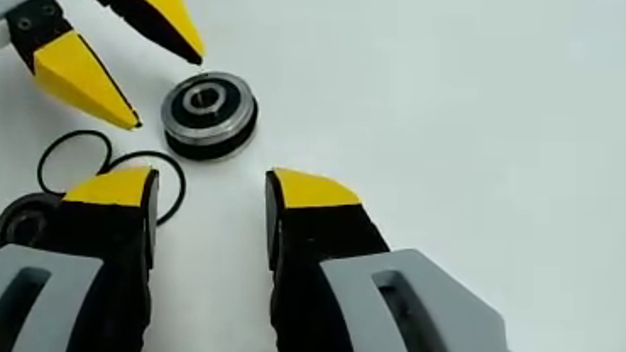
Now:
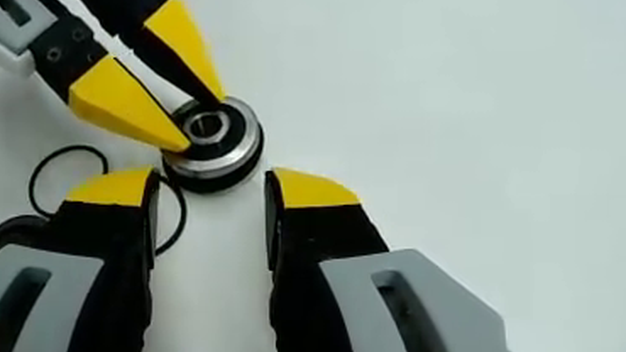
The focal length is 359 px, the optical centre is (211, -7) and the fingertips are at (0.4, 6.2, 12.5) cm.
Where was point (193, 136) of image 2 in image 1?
[193, 108]
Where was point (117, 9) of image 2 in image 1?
out of view
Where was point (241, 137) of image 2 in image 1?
[235, 108]
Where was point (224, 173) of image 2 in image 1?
[220, 140]
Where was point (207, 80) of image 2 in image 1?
[190, 38]
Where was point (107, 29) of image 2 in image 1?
[100, 1]
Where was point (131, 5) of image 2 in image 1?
out of view
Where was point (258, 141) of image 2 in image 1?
[251, 111]
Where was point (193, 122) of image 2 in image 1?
[193, 95]
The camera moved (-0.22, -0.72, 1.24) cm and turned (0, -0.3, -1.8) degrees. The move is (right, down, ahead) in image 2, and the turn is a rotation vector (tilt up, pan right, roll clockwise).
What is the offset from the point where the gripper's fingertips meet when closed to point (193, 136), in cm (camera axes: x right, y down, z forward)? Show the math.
In image 1: (193, 108)
Lens distortion: too large to triangulate
Depth ≈ 13.4 cm
Right of the camera ≈ -0.7 cm
Down from the camera ≈ 5.7 cm
Offset = (right, down, depth) - fingertips = (-0.7, 5.7, 13.4) - (0.4, 6.2, 12.5) = (-1.1, -0.5, 0.9) cm
Between the fingers? maybe
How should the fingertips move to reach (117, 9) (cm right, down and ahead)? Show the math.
In image 1: out of view, so can't triangulate
Depth ≈ 14.6 cm
Right of the camera = (x - centre x) × depth / focal length = (117 - 211) × 14.6 / 359 = -3.8 cm
Down from the camera = (y - centre y) × depth / focal length = (9 - (-7)) × 14.6 / 359 = 0.7 cm
Offset = (right, down, depth) - fingertips = (-3.8, 0.7, 14.6) - (0.4, 6.2, 12.5) = (-4.2, -5.5, 2.1) cm
Between the fingers? no
